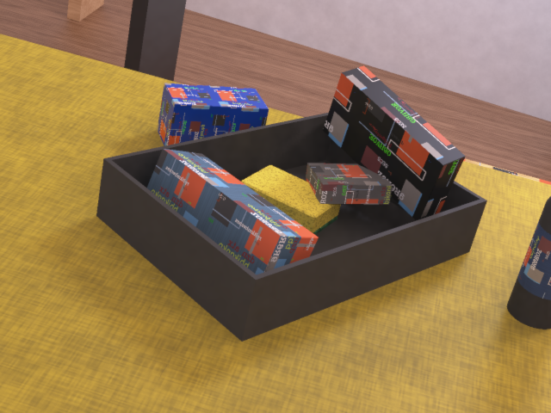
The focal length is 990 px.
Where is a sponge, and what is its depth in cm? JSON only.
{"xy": [293, 198], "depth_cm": 119.0}
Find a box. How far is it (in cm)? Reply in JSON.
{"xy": [393, 142], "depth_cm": 119.1}
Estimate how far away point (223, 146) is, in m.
1.215
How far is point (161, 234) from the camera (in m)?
1.046
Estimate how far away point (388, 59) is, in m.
3.905
